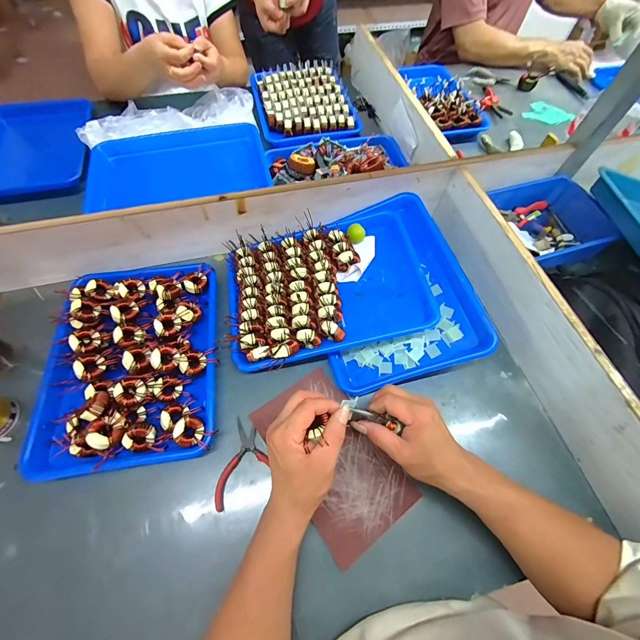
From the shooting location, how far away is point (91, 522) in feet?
1.315

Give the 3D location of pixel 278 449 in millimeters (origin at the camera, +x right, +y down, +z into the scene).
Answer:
(-43, 135, 321)

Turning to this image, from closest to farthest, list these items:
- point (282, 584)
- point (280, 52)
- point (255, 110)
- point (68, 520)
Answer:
1. point (282, 584)
2. point (68, 520)
3. point (255, 110)
4. point (280, 52)

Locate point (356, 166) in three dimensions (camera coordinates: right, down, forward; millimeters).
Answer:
(79, -330, 662)

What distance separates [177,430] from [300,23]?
5.045ft

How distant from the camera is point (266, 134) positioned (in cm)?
79.5

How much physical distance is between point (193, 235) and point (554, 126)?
3.474 ft

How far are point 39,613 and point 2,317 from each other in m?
0.425

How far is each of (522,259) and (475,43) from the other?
1.028 m

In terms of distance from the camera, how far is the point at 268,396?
485mm

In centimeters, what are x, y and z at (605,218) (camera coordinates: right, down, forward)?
(55.2, -19.7, 59.5)

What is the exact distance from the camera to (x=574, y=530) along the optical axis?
0.347 m

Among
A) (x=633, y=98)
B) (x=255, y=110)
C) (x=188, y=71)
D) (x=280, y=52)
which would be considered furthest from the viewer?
(x=280, y=52)

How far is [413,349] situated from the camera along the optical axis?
0.495 metres

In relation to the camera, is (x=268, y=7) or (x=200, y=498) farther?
(x=268, y=7)

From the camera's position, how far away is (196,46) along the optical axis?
69.7 cm

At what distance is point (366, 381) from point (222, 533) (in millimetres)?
282

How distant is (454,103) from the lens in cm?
79.1

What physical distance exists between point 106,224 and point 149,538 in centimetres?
46.7

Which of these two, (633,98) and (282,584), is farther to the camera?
(633,98)

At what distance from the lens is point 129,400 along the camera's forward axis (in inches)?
16.94

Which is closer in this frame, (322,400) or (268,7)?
(322,400)

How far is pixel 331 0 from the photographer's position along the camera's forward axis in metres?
1.196
